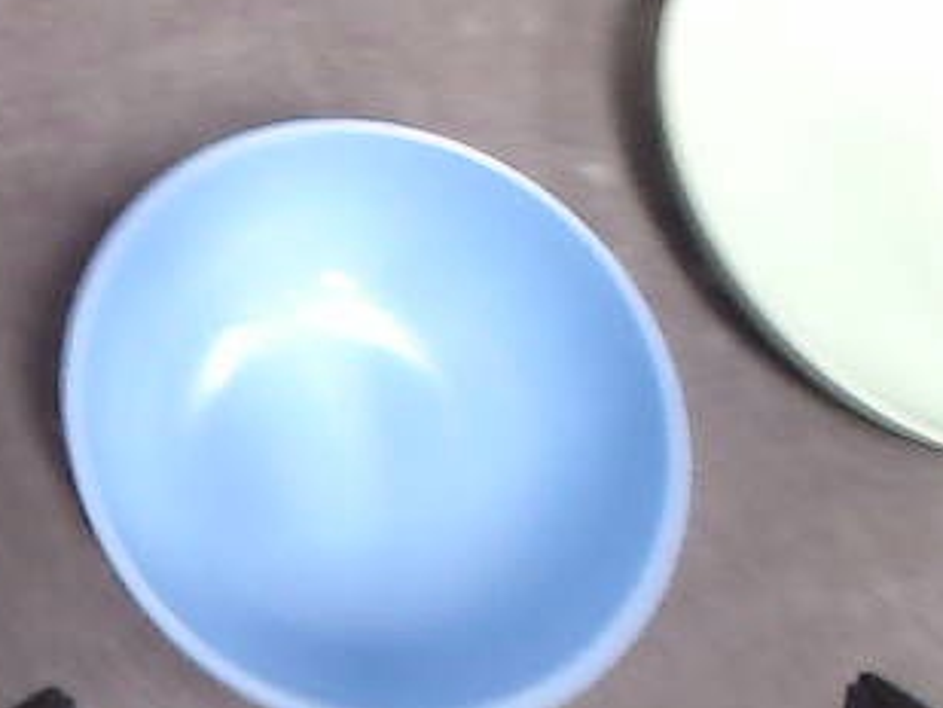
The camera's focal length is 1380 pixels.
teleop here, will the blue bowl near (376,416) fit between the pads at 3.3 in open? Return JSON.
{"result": false}

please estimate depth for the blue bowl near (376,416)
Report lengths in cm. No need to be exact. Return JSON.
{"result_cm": 34}

